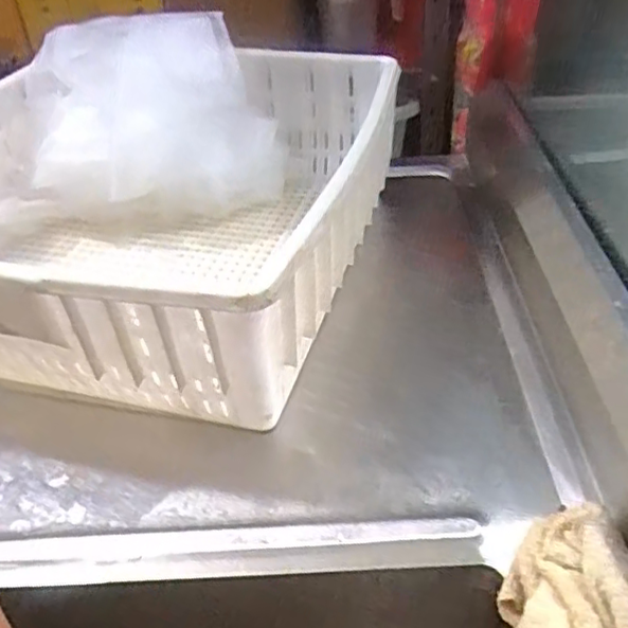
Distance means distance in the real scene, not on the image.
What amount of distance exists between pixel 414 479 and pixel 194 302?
219mm

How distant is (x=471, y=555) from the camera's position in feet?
1.541

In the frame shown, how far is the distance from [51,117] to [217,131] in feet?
0.674

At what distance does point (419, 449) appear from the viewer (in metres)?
0.553

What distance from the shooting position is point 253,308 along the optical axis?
44.9cm

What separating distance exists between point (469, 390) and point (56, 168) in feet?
1.881

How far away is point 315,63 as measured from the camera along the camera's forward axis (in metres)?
0.768

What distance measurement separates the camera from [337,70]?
750 millimetres

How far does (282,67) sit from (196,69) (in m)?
0.107

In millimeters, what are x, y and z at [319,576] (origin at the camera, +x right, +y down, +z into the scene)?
(4, 185, 476)

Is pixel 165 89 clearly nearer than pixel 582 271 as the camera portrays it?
No

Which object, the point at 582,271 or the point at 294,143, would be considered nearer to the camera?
the point at 582,271

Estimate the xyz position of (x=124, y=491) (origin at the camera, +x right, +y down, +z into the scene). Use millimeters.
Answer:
(-154, 144, 544)

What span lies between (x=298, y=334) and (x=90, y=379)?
0.187 m

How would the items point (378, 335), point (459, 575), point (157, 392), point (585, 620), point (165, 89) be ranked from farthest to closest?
point (165, 89) → point (378, 335) → point (157, 392) → point (459, 575) → point (585, 620)

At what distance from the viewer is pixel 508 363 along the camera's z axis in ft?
2.063

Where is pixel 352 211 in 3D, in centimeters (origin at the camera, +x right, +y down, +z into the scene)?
(3.6, -9.8, 63.6)

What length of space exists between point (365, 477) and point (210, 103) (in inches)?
21.26

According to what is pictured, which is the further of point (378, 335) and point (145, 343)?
point (378, 335)

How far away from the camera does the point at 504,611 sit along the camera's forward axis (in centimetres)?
43.4

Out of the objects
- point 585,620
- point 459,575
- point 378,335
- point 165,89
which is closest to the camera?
point 585,620

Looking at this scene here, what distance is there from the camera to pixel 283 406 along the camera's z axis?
583 millimetres

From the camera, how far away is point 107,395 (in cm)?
60.3
